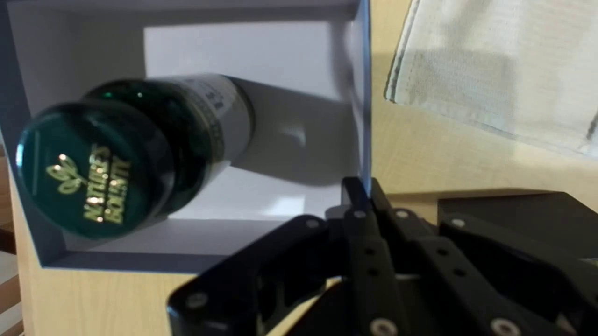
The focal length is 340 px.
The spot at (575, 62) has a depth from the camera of 11.3 inches.
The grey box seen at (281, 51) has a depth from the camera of 6.8 inches.
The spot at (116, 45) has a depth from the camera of 7.0 inches.
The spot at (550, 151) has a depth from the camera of 12.6 inches.
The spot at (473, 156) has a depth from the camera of 13.0 inches.
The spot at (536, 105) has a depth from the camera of 11.9 inches.
